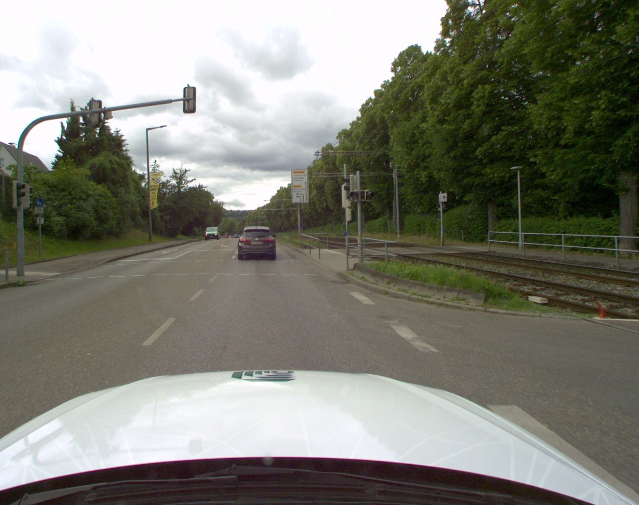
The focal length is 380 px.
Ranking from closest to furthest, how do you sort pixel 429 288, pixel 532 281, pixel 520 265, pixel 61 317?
pixel 61 317 < pixel 429 288 < pixel 532 281 < pixel 520 265

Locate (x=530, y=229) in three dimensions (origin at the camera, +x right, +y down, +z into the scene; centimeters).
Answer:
(1031, -124, 2116)

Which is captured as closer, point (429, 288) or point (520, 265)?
point (429, 288)

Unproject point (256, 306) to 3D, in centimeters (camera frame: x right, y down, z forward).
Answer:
(-125, 102, 726)

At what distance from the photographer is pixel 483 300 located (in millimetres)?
7979

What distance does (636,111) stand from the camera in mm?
14946

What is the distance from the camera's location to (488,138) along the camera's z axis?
22.7m

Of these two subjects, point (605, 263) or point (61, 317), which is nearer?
point (61, 317)

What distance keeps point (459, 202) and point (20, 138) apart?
90.3ft

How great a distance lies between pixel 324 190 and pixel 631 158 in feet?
159

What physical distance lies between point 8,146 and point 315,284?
54.0m

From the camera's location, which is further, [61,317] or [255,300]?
[255,300]

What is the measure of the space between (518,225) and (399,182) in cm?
1508

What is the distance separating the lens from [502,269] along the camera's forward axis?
46.2ft

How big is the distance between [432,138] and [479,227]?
7.82m

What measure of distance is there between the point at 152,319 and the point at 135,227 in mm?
35975

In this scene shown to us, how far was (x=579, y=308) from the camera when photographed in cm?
803

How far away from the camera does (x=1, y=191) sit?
58.7ft

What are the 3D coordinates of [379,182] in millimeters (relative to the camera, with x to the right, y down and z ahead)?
(5764, -7018, 39674)

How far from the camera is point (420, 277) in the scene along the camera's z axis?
9.20 metres

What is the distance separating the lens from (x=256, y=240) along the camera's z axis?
1653cm

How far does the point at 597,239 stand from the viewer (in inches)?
701

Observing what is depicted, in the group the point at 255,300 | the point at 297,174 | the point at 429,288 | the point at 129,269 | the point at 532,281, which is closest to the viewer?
the point at 255,300
